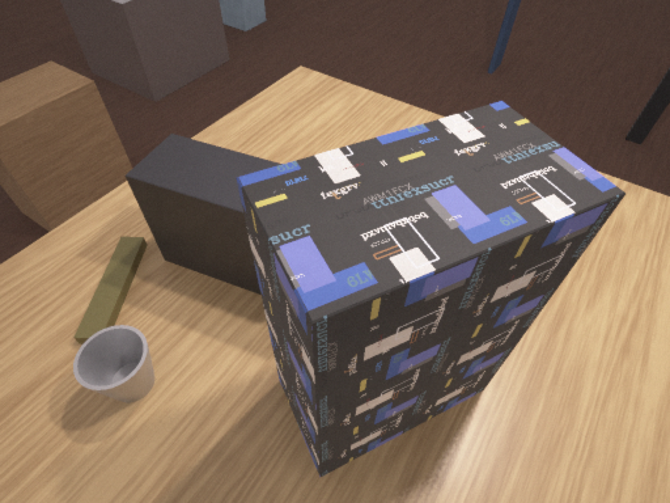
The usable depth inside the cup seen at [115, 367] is 1.9in.
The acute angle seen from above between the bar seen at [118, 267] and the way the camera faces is 1 degree.
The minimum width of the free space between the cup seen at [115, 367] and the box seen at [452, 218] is 4.2in.
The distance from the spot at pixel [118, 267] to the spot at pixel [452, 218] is 15.6in.
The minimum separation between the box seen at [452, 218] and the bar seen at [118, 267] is 7.0in.
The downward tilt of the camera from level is 50 degrees.
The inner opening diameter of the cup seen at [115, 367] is 2.0in.
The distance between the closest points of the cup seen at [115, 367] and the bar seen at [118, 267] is 1.3in.
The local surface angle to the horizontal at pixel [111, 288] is 0 degrees.
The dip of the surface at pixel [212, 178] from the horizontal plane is 0 degrees.
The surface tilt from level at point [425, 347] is 90 degrees.
